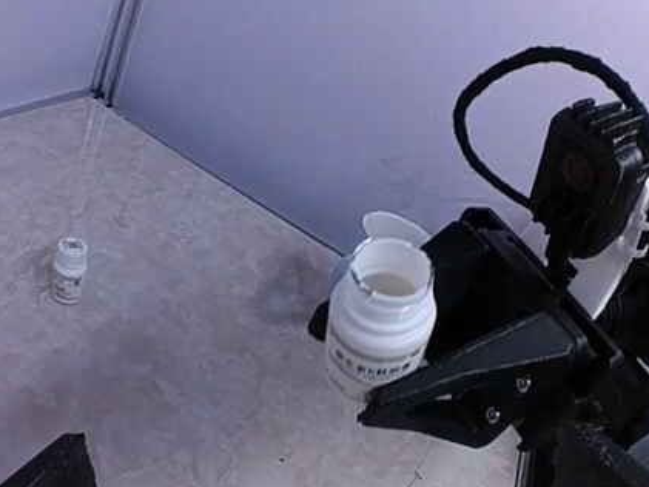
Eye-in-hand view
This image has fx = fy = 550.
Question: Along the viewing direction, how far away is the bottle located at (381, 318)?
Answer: 15.6 cm

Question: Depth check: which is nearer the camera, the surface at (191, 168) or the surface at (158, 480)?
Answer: the surface at (158, 480)

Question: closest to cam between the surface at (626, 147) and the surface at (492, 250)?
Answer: the surface at (626, 147)

